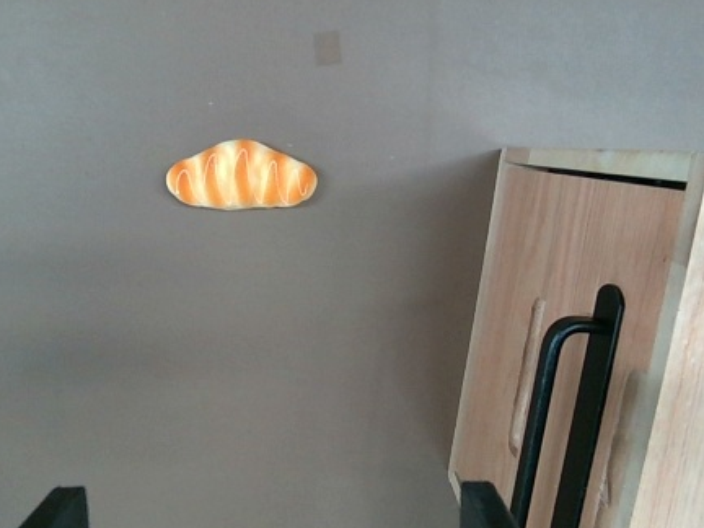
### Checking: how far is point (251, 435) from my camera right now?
about 0.64 m

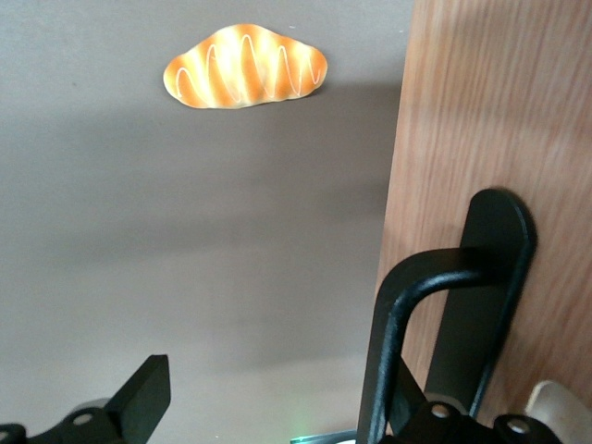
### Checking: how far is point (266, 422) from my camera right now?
about 0.52 m

